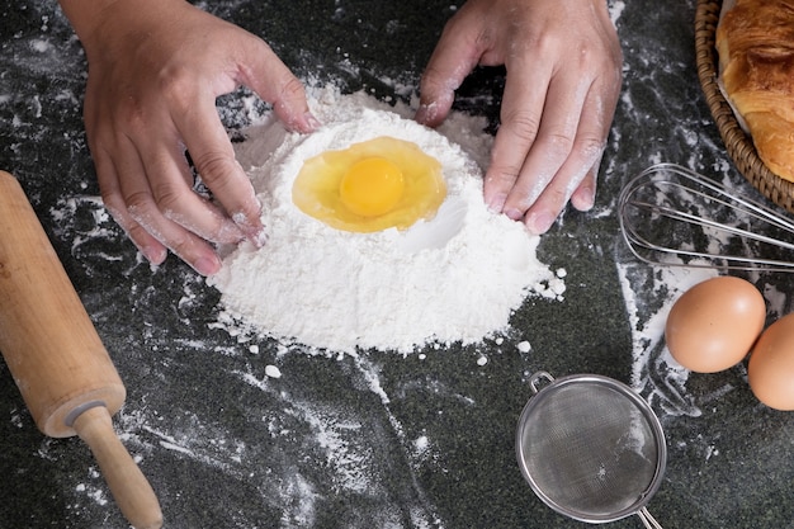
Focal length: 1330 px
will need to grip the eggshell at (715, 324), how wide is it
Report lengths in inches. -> ~1.7 in
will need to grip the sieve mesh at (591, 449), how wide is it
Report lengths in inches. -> ~3.1 in
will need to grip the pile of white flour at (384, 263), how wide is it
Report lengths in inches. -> ~7.0 in
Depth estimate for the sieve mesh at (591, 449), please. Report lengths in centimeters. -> ~69.4 cm
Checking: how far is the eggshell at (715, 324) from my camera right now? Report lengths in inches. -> ~26.6 in
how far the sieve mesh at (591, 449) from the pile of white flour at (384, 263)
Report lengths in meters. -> ~0.145 m
